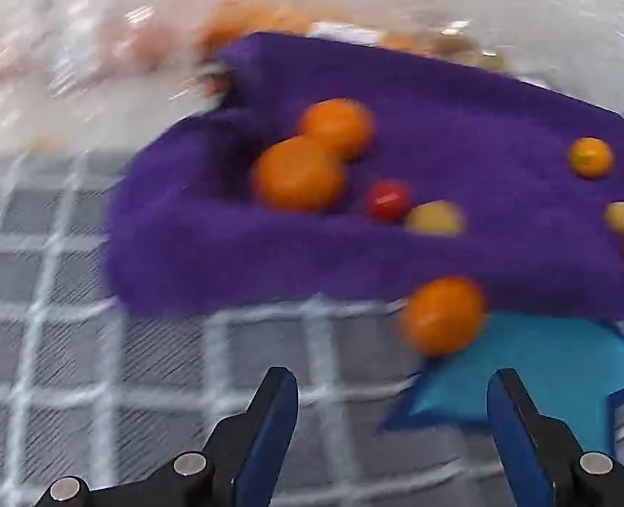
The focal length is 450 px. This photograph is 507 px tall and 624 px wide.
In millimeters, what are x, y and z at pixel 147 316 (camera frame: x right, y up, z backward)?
(-68, -25, -172)

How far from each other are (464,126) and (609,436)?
0.237 m

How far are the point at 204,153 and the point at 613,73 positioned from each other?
0.445 meters

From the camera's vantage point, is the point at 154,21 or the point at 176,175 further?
the point at 154,21

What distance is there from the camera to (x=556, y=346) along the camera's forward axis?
0.184 metres

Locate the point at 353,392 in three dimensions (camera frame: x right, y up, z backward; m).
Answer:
(0.015, -0.053, -0.162)

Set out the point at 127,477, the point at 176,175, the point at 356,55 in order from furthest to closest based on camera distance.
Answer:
the point at 356,55 > the point at 176,175 > the point at 127,477

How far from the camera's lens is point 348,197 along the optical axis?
231 millimetres

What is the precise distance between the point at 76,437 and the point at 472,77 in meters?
0.345

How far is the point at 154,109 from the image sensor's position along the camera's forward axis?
247 mm

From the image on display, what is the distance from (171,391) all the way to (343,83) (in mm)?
247

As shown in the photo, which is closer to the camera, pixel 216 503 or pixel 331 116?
pixel 216 503

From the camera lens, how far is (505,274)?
177 mm

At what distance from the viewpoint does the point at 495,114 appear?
1.055ft

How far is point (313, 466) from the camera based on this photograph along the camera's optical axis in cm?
14.0

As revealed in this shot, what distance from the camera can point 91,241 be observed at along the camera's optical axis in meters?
0.195

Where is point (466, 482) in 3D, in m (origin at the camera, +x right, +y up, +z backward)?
(0.052, -0.083, -0.137)

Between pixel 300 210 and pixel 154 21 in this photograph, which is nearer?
pixel 300 210

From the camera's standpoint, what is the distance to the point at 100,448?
5.22 inches

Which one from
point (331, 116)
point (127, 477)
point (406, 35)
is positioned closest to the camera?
point (127, 477)

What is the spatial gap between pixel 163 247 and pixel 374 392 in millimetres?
97

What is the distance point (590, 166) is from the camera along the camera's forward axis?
27.2 centimetres

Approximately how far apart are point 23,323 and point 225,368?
95 millimetres
